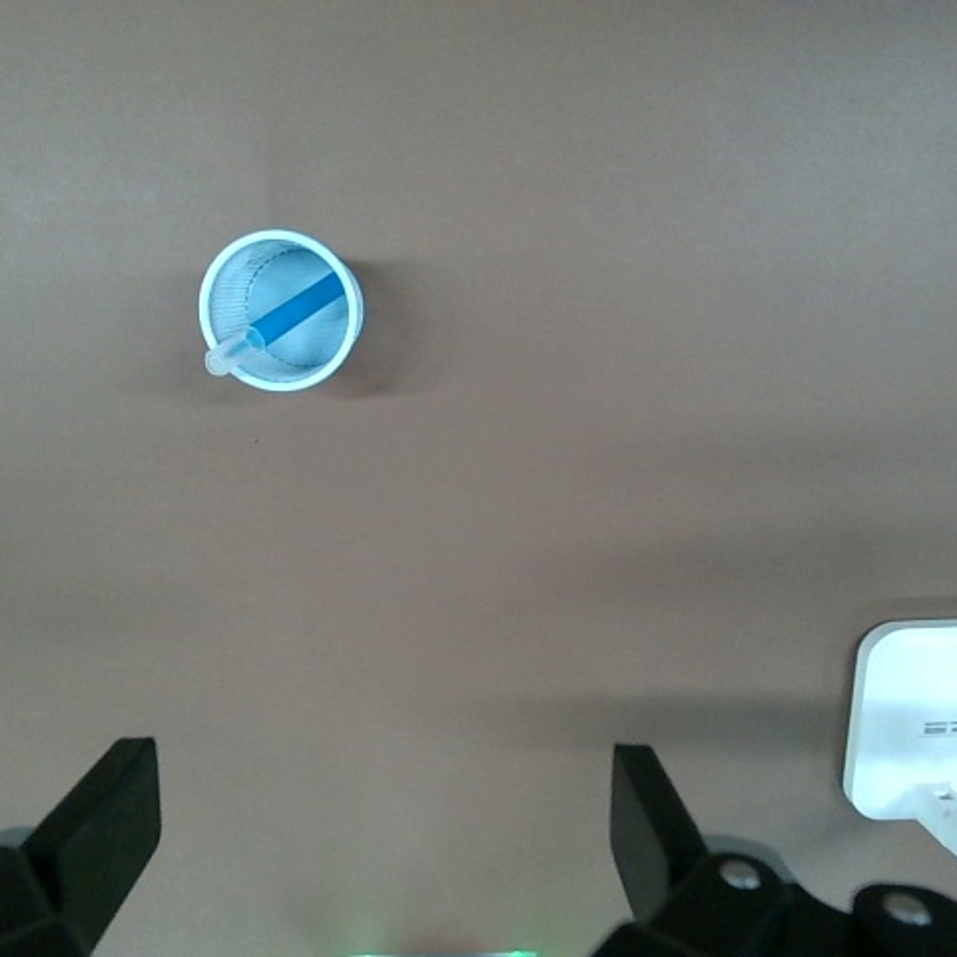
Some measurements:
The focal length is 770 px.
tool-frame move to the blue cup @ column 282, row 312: 84 millimetres left, 127 millimetres up, 323 millimetres forward.
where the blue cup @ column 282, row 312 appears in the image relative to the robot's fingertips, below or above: Above.
